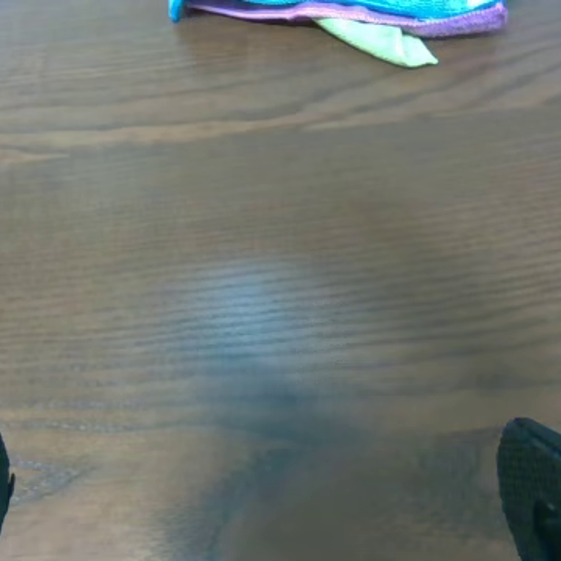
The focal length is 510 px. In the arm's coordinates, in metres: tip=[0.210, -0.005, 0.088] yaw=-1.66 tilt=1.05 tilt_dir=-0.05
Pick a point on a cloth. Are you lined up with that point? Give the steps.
Cloth: at (382, 41)
Where the gripper would land if lowered straight down: (261, 545)
Gap right in the image ~ 0.081 m
Gap up in the image ~ 0.282 m
Image right, in the arm's axes = (cos(yaw), sin(yaw)) = (cos(-1.66), sin(-1.66)) = (-0.089, -0.996)
Image up, in the arm's axes = (-sin(yaw), cos(yaw)) = (0.996, -0.089)
Move = gap right * image right + gap up * image up = 0.081 * (-0.089, -0.996) + 0.282 * (0.996, -0.089) = (0.274, -0.106) m
Target = tip + move = (0.210, -0.005) + (0.274, -0.106) = (0.484, -0.111) m
Length of the move = sqrt(0.274**2 + (-0.106)**2) = 0.294 m
Lined up (within 0.02 m)? 0.294 >= 0.02, so no
